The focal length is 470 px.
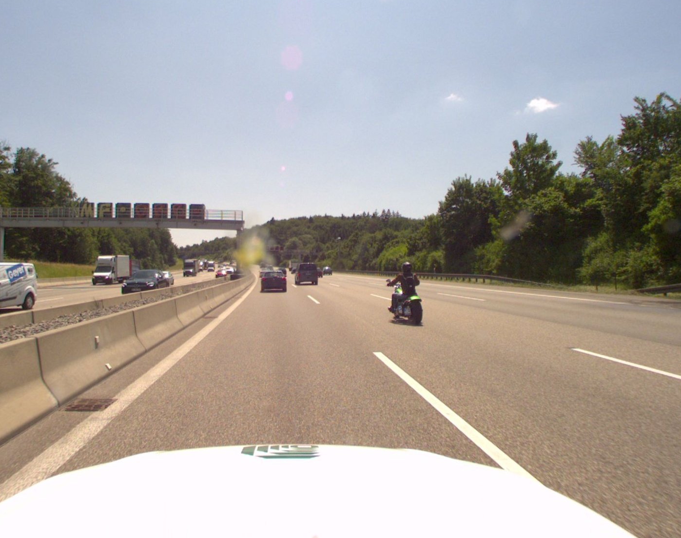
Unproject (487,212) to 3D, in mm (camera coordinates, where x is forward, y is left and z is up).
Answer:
(59145, -16783, 6655)

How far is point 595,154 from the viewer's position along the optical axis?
149 feet

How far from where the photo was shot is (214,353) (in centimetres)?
832

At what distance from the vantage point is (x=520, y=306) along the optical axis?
59.5ft

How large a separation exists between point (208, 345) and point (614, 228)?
3776 centimetres

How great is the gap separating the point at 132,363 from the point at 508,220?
151ft

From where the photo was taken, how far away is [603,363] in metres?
7.73

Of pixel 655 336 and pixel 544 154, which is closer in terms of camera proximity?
pixel 655 336

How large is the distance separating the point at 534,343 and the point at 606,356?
147 centimetres

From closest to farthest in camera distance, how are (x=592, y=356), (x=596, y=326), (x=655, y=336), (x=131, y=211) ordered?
(x=592, y=356) → (x=655, y=336) → (x=596, y=326) → (x=131, y=211)

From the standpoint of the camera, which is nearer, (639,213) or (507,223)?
(639,213)

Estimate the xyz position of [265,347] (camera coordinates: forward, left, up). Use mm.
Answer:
(8939, 1483, -1487)

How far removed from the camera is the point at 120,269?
52.0 metres

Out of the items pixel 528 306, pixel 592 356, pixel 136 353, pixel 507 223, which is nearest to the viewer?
pixel 136 353

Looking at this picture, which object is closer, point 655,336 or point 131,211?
point 655,336

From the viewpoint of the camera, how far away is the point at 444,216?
210 ft

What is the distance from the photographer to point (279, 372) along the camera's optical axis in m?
6.93

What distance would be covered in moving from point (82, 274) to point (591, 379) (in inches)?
2890

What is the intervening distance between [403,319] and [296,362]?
21.7 ft

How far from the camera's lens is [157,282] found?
26.2 metres

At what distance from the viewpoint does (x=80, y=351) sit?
5.91 m

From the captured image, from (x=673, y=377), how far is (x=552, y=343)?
279 centimetres

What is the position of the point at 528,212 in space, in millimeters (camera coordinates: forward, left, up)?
(44927, -16218, 5001)
